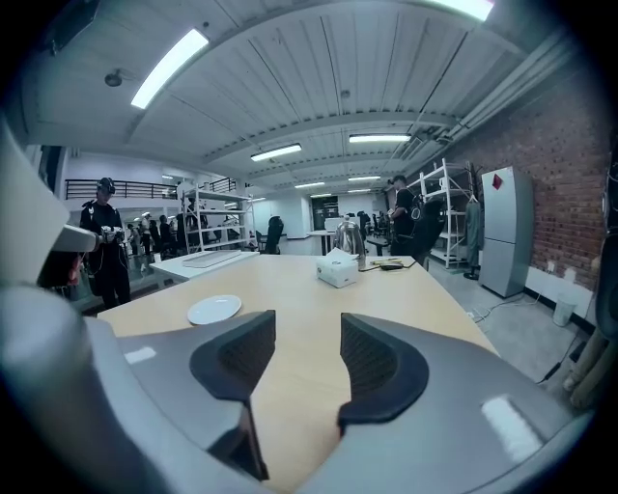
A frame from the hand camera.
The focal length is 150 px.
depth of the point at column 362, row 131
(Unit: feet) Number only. 8.4
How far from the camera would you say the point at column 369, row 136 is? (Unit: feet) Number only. 7.3
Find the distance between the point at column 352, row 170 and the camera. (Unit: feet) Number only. 14.5
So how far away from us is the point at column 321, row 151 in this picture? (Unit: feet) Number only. 11.7
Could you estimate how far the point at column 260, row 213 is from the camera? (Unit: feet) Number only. 17.6
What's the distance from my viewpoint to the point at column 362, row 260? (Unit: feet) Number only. 2.0
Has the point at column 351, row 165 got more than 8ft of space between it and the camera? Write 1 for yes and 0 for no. 1
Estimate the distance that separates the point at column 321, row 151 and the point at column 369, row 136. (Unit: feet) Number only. 5.3
